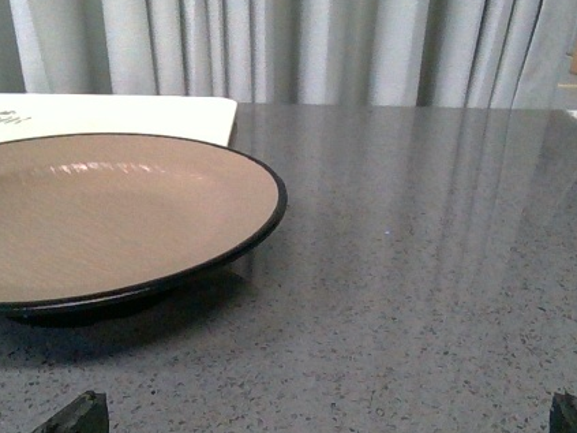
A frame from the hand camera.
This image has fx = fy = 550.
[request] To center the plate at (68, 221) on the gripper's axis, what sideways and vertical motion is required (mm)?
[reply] Left 129 millimetres, down 57 millimetres
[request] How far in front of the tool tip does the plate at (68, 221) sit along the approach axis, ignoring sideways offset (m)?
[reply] 0.218 metres
